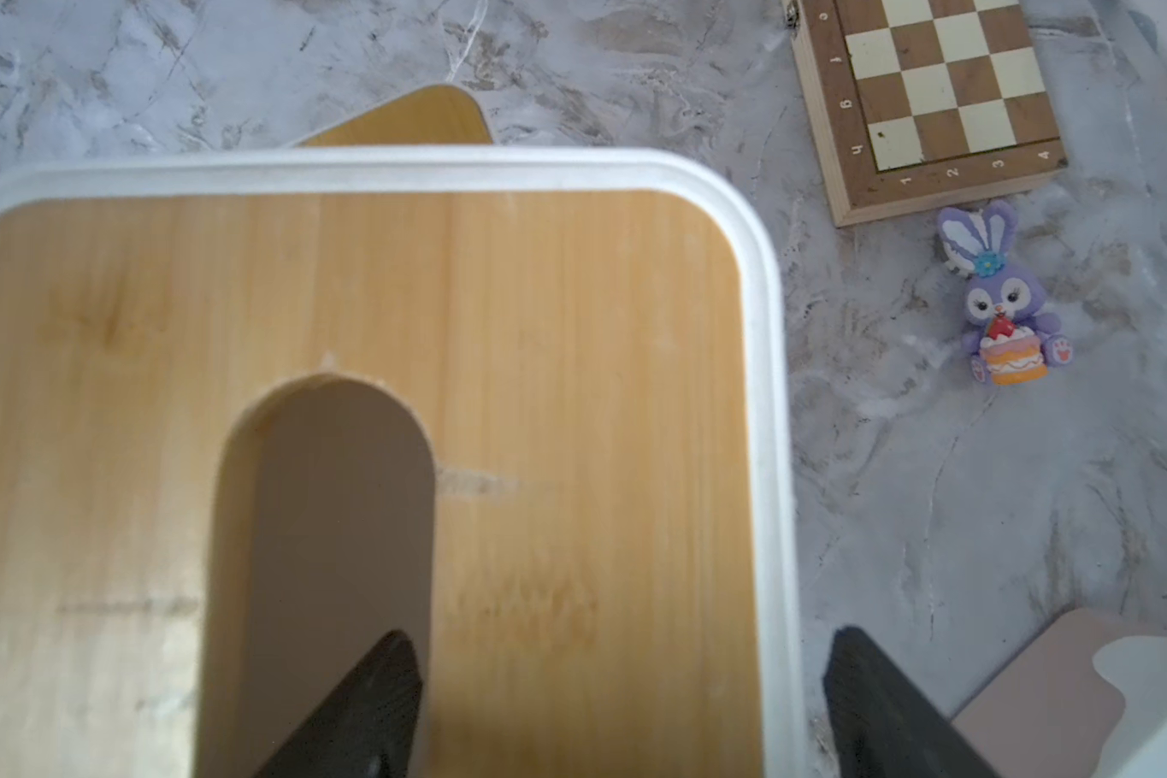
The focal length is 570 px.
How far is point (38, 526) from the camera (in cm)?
7.4
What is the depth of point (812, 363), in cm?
32.3
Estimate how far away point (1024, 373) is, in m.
0.284
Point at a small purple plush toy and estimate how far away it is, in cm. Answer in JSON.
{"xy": [1016, 342], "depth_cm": 28.5}
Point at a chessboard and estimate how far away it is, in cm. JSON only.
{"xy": [924, 92], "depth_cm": 31.5}
